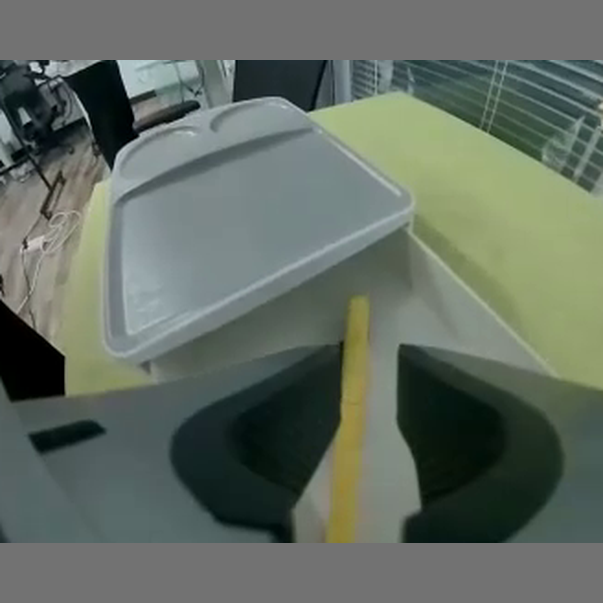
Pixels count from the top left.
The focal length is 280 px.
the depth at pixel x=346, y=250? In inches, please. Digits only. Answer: 5.5
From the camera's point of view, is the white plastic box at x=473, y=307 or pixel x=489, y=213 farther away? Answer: pixel x=489, y=213
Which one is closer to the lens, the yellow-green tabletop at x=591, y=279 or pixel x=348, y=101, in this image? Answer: yellow-green tabletop at x=591, y=279
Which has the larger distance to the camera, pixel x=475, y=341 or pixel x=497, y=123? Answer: pixel x=497, y=123
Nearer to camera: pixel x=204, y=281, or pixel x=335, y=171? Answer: pixel x=204, y=281
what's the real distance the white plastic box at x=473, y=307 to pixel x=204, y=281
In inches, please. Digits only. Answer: 5.6
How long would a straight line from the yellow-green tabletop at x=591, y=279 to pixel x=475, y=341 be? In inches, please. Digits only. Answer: 6.3
